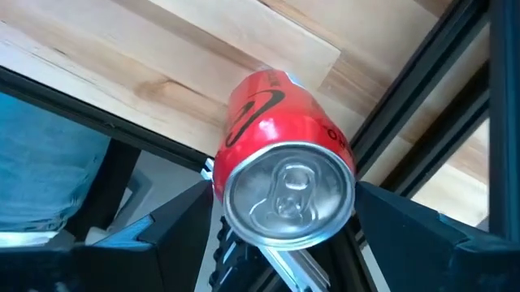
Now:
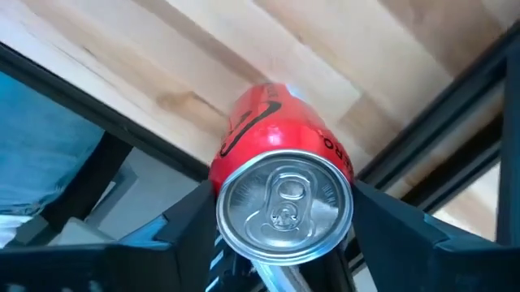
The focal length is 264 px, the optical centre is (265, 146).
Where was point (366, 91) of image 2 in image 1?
[345, 47]
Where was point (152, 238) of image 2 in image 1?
on the gripper
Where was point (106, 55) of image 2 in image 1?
[77, 53]
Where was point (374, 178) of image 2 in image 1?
[369, 138]
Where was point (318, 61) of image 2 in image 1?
[288, 23]
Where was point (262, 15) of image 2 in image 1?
out of view
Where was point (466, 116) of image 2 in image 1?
[457, 56]
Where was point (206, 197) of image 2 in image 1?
on the gripper
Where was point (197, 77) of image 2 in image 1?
[169, 60]
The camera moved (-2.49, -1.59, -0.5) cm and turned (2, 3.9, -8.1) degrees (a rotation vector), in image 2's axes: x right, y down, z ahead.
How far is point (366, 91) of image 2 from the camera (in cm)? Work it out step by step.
In image 1: (345, 47)
Lens distortion: small
Without the rotation = (345, 47) rotated by (-2, -3.9, 8.1) degrees = (337, 70)
Parallax in x = 337 - 366 = -29 px
Pixels from centre = 337 - 265 = 72 px
Depth = (focal length · move right - pixels from centre · move ahead) / parallax = (264 · (-2.49) - 72 · (-0.5)) / (-29) = (-657.36 - (-36)) / (-29) = -621.36 / (-29) = 21.4 cm
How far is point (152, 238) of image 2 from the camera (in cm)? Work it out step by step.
In image 1: it moves with the camera, so can't triangulate
Estimated depth ≈ 5.9 cm
